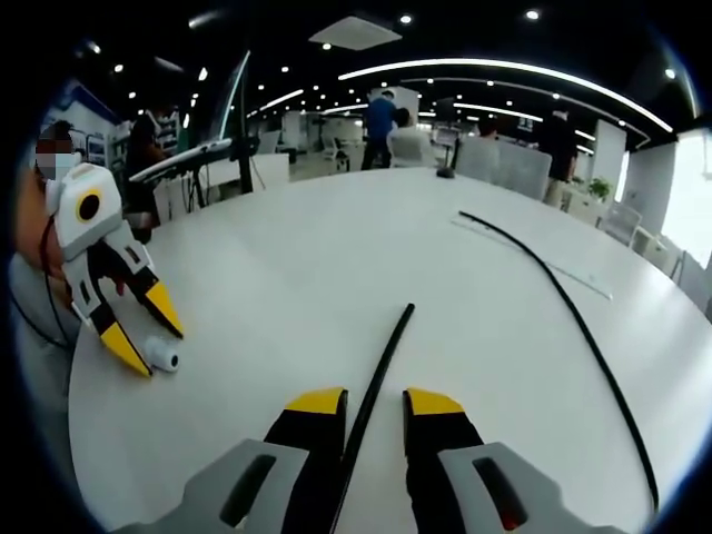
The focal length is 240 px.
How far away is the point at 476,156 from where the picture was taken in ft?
3.108

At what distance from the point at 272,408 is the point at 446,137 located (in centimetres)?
355.2

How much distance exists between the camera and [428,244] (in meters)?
0.295

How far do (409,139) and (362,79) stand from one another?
12.397ft

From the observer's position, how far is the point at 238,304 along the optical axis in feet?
0.610

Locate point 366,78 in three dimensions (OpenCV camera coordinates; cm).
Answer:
(-0.4, -471.8, 411.3)

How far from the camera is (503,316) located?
182 millimetres

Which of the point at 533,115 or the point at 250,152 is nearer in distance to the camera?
the point at 250,152

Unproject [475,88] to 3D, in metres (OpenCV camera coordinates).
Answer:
(2.462, -4.281, 3.616)

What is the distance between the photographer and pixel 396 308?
0.625 feet

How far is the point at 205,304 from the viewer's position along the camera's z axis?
18.1cm

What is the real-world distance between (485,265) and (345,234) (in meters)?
0.183

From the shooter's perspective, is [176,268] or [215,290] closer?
[215,290]

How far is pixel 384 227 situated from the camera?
0.334m

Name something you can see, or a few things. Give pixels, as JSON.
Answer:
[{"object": "thin black cable", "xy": [392, 348]}]

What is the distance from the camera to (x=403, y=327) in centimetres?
16.6

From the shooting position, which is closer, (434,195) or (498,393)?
(498,393)

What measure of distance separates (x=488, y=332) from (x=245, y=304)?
0.675 feet
